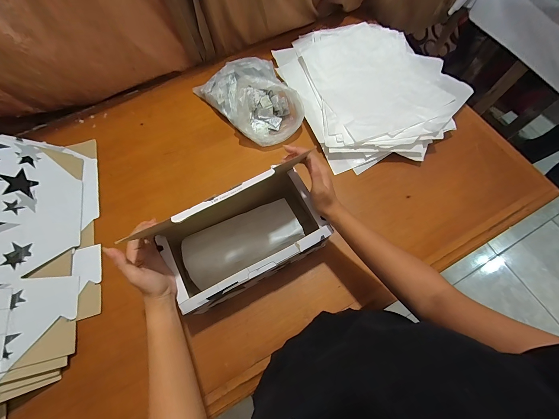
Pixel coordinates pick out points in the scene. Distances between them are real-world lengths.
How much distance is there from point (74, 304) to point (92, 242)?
125 mm

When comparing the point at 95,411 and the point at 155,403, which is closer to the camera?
the point at 155,403

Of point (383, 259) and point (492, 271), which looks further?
point (492, 271)

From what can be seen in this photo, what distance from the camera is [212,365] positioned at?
448mm

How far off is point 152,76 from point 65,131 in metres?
0.256

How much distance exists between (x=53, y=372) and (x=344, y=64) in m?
0.895

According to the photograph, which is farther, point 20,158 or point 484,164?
point 484,164

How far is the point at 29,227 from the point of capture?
1.548 ft

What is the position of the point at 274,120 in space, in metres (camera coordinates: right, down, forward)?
(-0.014, -0.224, 0.630)

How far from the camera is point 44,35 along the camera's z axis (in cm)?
47.3

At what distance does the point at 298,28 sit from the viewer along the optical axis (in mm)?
751

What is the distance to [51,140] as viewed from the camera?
615 millimetres

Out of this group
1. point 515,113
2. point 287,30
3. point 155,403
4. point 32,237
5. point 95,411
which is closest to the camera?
point 155,403

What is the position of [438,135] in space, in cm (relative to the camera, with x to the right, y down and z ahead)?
(35.2, -16.3, 55.4)

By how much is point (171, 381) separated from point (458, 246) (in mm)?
554

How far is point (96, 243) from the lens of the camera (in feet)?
1.750

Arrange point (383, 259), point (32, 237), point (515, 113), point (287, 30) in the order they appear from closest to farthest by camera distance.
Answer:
point (383, 259) < point (32, 237) < point (287, 30) < point (515, 113)

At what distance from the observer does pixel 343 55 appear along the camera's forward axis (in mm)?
665

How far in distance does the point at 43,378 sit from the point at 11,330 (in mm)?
96

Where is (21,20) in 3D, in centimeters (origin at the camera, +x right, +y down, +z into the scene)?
(-45.5, -33.4, 44.3)

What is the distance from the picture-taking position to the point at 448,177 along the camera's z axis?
0.564 meters

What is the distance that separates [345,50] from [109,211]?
27.89 inches

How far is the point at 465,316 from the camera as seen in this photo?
28.4 centimetres
